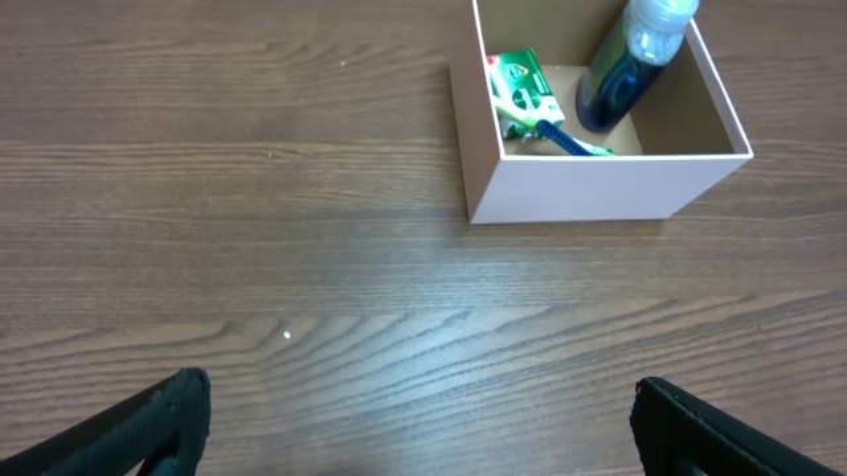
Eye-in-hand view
Q1. How far should you strafe to line up with the bottle?
A1. 17 cm right

Q2. camera to the bottle distance pls
A2. 34 cm

